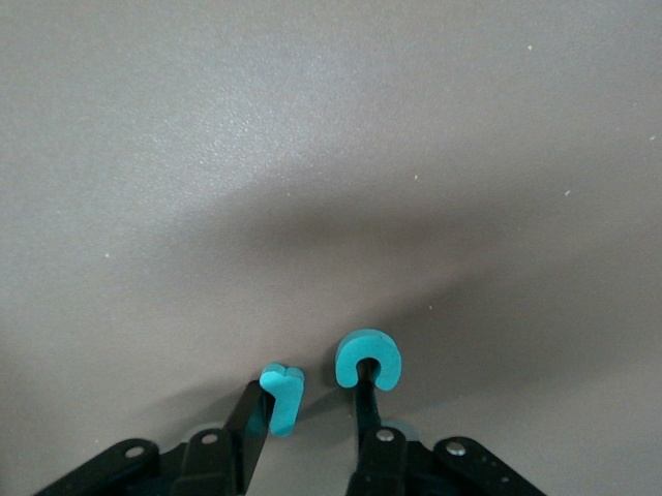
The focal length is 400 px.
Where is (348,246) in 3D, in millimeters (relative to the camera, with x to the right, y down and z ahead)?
(5, -2, 148)

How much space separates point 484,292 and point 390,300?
0.120 feet

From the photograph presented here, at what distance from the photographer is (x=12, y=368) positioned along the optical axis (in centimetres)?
14.9

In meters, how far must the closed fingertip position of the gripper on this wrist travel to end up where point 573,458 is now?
0.114

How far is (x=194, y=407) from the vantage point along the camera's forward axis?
15.5cm

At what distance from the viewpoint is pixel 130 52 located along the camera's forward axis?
0.132 m

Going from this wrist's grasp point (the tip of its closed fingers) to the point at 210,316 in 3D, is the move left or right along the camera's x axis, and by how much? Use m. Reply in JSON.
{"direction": "left", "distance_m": 0.036}

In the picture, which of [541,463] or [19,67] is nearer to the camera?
[19,67]

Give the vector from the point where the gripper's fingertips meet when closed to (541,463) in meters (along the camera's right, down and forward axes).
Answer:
(0.098, 0.027, 0.003)

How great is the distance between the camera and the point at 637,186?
0.490 ft

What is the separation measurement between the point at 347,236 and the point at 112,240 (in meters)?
0.084

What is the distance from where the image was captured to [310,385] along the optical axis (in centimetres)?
15.6

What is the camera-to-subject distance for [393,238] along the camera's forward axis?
14.8 centimetres

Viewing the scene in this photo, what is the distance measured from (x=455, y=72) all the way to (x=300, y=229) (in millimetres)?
78

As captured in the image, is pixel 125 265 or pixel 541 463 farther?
pixel 541 463

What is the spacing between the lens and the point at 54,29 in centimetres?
13.0

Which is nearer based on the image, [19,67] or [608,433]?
[19,67]

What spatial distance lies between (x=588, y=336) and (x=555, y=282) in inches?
1.07

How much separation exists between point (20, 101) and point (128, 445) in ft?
0.384

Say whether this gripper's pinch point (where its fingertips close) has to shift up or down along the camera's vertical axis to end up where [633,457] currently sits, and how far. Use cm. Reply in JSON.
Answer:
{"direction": "down", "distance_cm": 2.5}

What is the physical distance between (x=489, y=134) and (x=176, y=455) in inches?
5.78

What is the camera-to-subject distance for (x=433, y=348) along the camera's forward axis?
0.156 meters

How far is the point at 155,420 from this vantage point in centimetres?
15.5

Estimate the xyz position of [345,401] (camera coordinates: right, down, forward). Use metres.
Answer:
(0.005, 0.059, 0.158)

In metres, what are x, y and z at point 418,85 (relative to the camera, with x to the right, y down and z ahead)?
(0.029, -0.058, 0.139)
